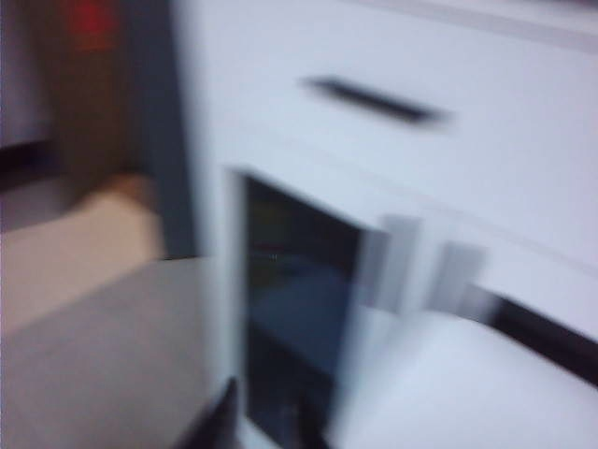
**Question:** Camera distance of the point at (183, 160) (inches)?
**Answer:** about 56.6 inches

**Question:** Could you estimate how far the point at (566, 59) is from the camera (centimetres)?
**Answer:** about 34.4 centimetres

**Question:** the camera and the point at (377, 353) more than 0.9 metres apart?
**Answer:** no

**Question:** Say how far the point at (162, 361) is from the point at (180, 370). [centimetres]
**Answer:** about 6.8 centimetres

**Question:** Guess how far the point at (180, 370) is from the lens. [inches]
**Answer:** about 50.4 inches

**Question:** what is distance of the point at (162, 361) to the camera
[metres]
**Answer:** about 1.299 metres

